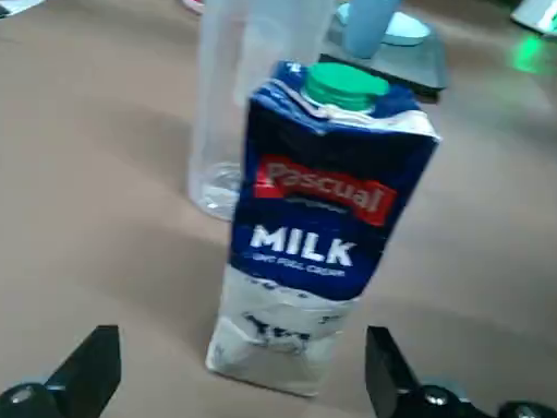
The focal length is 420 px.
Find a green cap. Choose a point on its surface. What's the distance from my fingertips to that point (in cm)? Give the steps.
Where the fingertips would meet: at (245, 332), depth ~ 15.6 cm
Green cap: at (339, 85), depth ~ 17.9 cm
Forward = object depth - fingertip depth = 17.9 - 15.6 = 2.3 cm
Right of the fingertips ~ 3.9 cm
Down from the fingertips ~ -9.7 cm
Distance = sqrt(forward**2 + right**2 + down**2) = sqrt(2.3**2 + 3.9**2 + (-9.7)**2) = 10.7 cm
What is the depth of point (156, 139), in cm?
45.4
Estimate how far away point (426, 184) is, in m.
0.483
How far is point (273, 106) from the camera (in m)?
0.149
